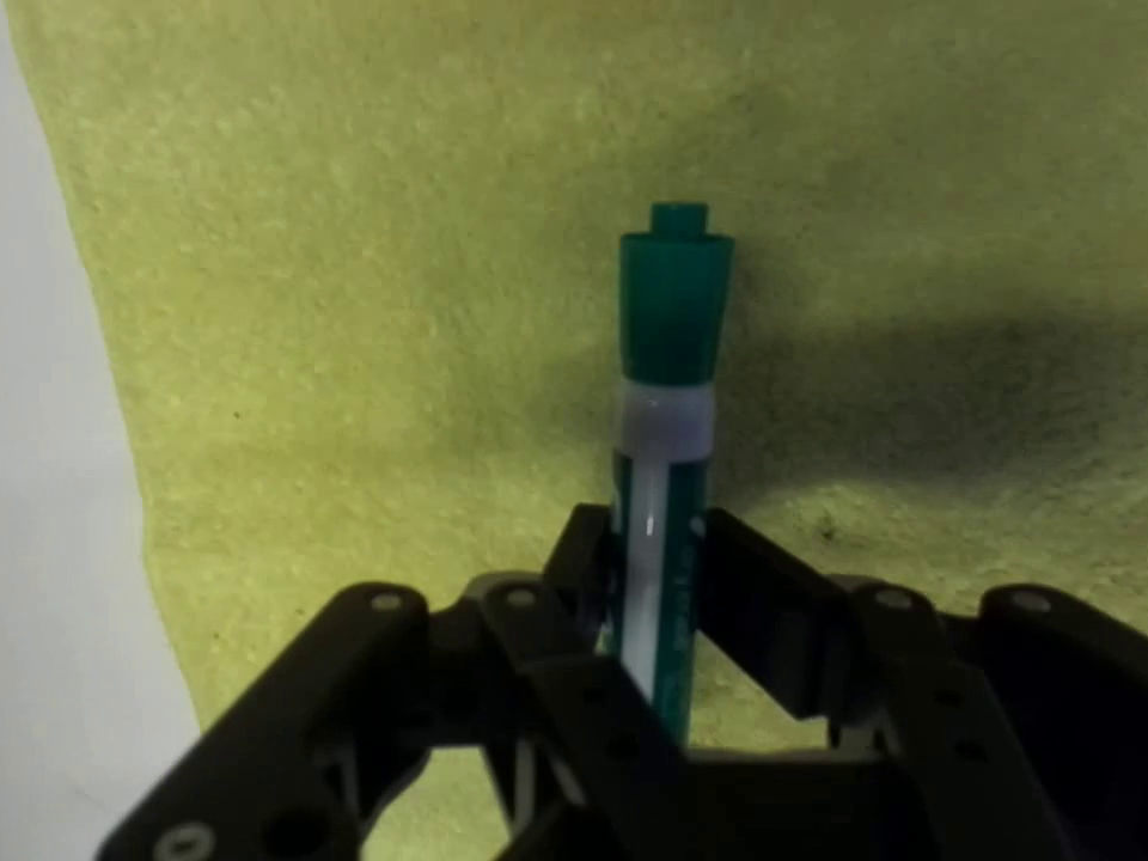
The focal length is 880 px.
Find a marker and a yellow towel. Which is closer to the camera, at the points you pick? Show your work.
Marker: pixel (675, 258), depth ≈ 14.1 cm
Yellow towel: pixel (361, 171), depth ≈ 18.7 cm
Depths: 14.1 < 18.7
Closer to the camera: marker
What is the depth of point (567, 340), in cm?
18.7
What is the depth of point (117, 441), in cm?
22.0
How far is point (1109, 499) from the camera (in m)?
0.170
